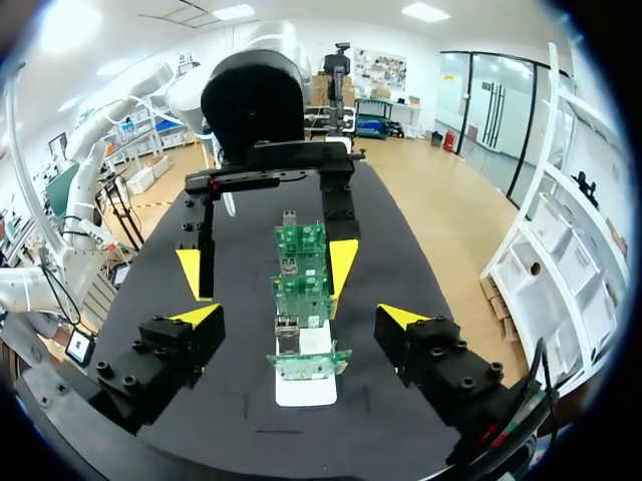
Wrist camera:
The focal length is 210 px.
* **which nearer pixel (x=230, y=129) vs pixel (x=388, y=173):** pixel (x=230, y=129)
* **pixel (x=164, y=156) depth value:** 109.6 inches
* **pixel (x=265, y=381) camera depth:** 9.2 inches
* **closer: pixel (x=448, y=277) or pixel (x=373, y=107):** pixel (x=448, y=277)
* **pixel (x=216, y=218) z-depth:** 20.3 inches
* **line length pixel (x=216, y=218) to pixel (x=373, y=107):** 159.9 inches
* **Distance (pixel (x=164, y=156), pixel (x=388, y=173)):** 135.6 inches
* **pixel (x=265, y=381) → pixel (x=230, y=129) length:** 11.5 inches
